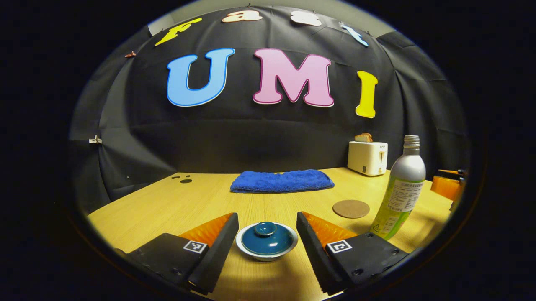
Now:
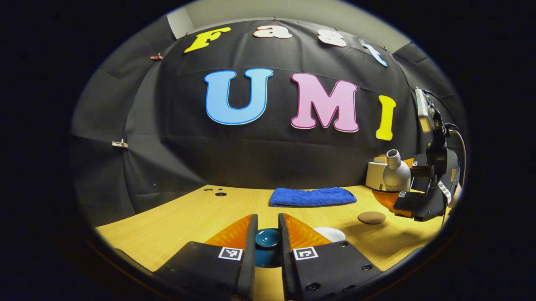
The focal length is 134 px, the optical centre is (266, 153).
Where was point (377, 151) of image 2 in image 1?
[358, 129]
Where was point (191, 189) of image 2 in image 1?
[160, 178]
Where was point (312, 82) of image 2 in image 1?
[278, 56]
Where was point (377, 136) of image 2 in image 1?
[358, 113]
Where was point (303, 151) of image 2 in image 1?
[270, 129]
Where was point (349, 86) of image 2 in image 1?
[322, 60]
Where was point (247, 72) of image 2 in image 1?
[207, 54]
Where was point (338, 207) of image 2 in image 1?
[310, 193]
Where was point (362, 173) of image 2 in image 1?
[343, 153]
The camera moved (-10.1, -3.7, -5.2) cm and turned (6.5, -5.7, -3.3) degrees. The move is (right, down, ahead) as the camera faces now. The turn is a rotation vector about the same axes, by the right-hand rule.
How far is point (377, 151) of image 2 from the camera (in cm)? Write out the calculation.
In image 1: (358, 129)
Lens distortion: too large to triangulate
Depth by eye ≈ 58.7 cm
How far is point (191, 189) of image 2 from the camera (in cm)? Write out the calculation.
In image 1: (160, 178)
Lens distortion: too large to triangulate
Depth by eye ≈ 64.1 cm
